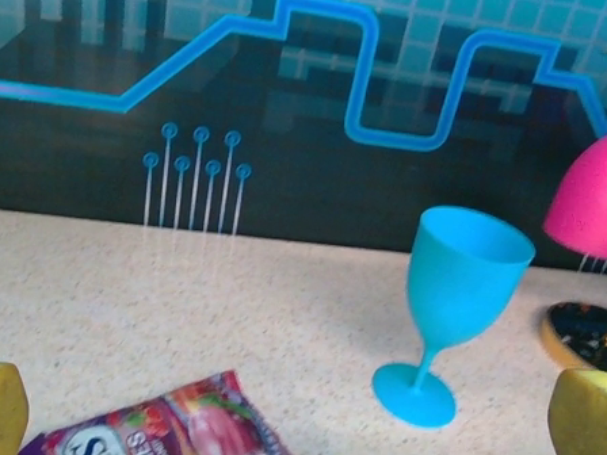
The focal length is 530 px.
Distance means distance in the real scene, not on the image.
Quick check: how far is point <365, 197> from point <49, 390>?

42.2 centimetres

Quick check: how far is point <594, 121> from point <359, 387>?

46.5 centimetres

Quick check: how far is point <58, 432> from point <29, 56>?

40.1 centimetres

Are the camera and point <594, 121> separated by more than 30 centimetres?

Yes

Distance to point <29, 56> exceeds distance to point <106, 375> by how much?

12.0 centimetres

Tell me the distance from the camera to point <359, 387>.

47.4 centimetres

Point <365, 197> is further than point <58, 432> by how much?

32.9 centimetres

